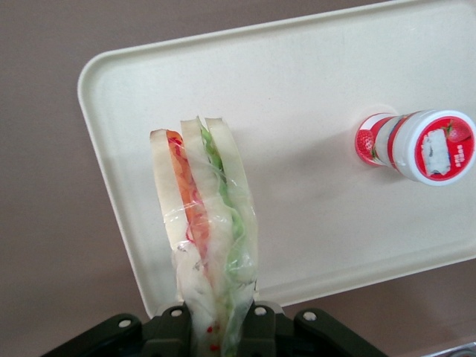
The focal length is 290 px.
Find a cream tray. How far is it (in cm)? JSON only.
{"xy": [312, 89], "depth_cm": 26.1}
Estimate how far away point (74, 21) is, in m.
0.23
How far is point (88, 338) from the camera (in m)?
0.10
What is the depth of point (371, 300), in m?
0.32
